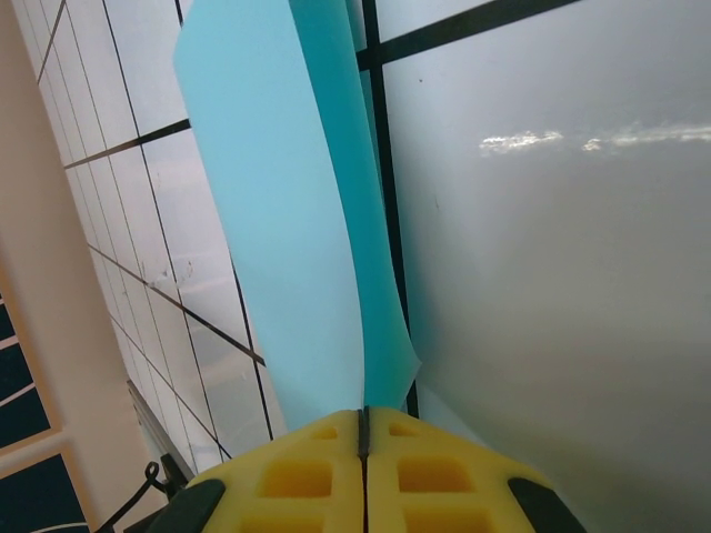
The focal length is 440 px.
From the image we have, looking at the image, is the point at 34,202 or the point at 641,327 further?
the point at 34,202

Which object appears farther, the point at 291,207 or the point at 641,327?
the point at 291,207

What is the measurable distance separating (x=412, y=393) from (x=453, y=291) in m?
0.034

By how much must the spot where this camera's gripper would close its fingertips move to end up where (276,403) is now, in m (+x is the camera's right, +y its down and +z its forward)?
(-0.036, 0.023, 0.096)

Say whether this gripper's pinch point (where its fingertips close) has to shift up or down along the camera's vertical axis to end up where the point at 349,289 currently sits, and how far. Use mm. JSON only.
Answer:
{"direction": "up", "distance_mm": 30}

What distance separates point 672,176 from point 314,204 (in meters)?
0.074

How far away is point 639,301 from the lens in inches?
2.44

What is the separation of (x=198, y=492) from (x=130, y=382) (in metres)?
0.705

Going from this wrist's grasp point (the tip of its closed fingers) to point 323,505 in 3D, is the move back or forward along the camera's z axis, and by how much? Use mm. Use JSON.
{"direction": "back", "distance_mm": 35}

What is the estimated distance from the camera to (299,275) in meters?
0.130

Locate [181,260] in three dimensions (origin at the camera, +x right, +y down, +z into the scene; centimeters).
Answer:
(-9.6, -0.6, 24.2)

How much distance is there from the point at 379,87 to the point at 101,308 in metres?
0.668

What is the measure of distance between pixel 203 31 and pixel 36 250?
0.597 m

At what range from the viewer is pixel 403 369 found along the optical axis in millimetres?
102

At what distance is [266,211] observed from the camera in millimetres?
135

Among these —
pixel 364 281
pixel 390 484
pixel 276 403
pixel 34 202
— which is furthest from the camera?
pixel 34 202

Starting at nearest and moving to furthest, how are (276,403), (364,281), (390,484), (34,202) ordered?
(390,484), (364,281), (276,403), (34,202)

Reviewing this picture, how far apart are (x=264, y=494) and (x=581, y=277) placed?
58 mm

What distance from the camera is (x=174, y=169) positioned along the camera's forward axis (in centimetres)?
20.8

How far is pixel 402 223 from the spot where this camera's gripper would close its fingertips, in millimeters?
46

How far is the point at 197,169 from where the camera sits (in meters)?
0.184

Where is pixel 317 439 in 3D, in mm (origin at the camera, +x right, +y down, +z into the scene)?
(-7, 29, 76)

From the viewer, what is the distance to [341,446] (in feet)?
0.238

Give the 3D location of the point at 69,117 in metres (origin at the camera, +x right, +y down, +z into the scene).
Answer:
(-0.273, -0.147, 0.414)

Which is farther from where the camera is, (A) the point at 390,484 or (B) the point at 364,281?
(B) the point at 364,281

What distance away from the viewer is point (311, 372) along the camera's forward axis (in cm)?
14.4

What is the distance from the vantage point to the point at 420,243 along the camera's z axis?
0.093m
